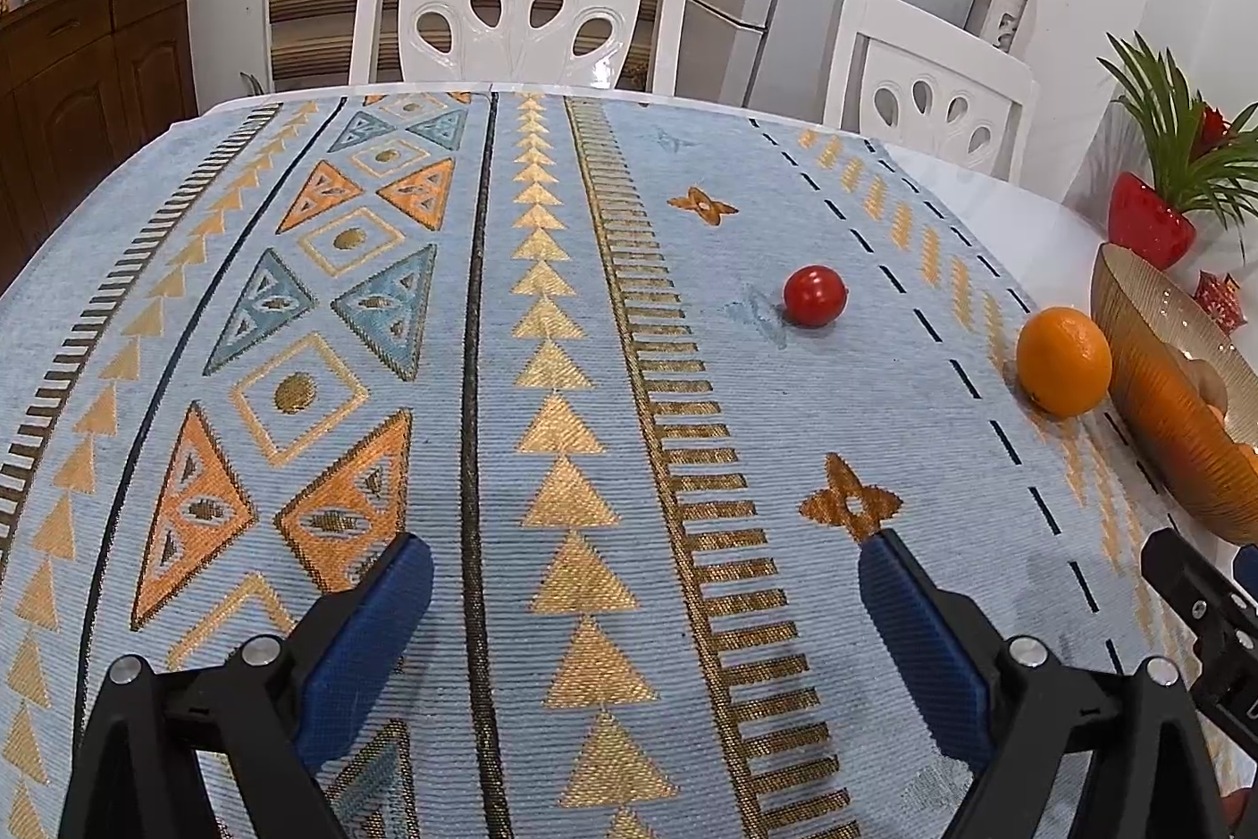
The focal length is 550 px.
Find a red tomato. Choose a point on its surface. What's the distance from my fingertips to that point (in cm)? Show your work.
Where the fingertips would meet: pixel (640, 532), depth ≈ 13.1 cm
Red tomato: pixel (817, 296), depth ≈ 23.1 cm
Forward = object depth - fingertip depth = 23.1 - 13.1 = 10.0 cm
Right of the fingertips ≈ 7.7 cm
Down from the fingertips ≈ -7.5 cm
Straight-line distance = √(forward² + right² + down²) = √(10.0² + 7.7² + (-7.5)²) = 14.7 cm
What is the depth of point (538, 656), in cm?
12.8
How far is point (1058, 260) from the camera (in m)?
0.42
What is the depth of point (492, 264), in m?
0.24
